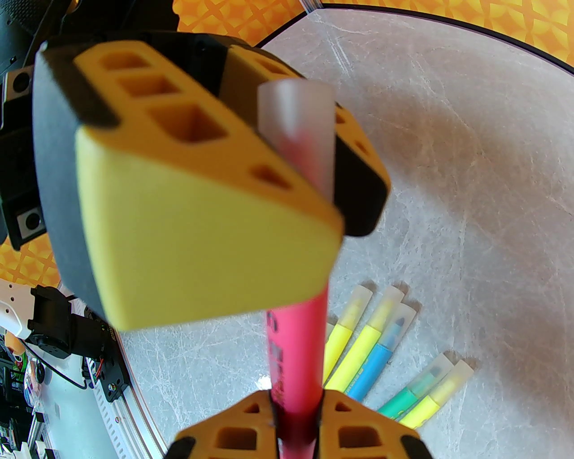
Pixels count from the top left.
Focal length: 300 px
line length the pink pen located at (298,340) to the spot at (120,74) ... 66 mm
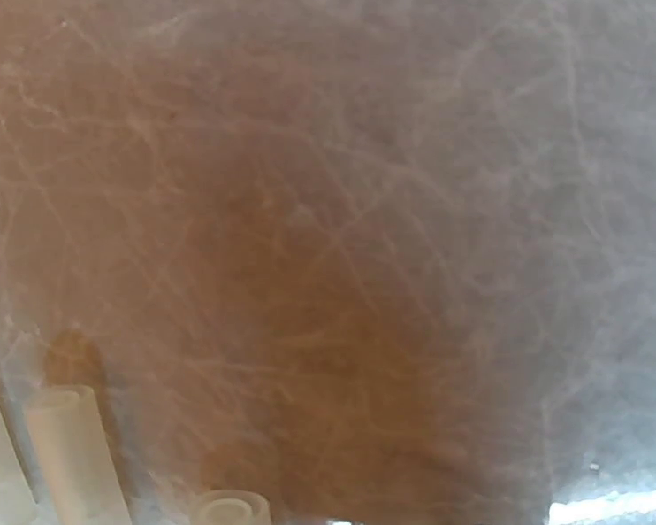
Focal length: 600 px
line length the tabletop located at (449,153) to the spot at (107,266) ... 63 mm
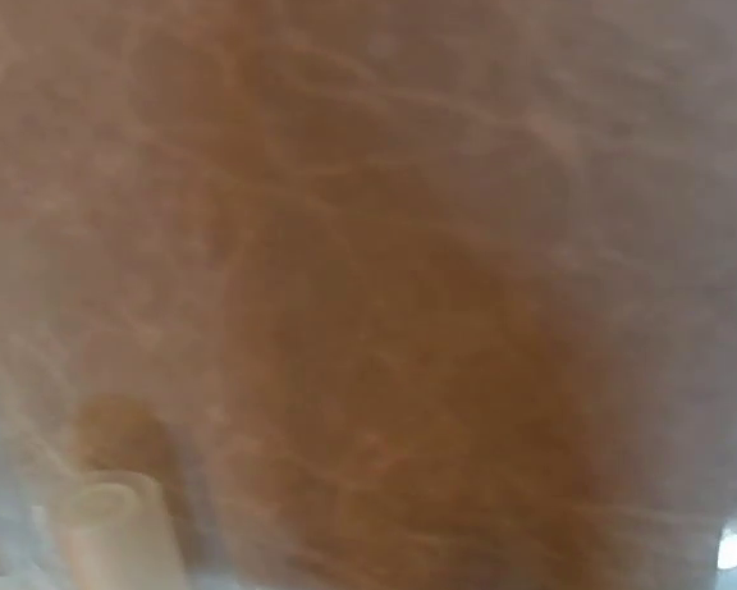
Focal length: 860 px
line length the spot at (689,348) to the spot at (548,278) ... 17 mm
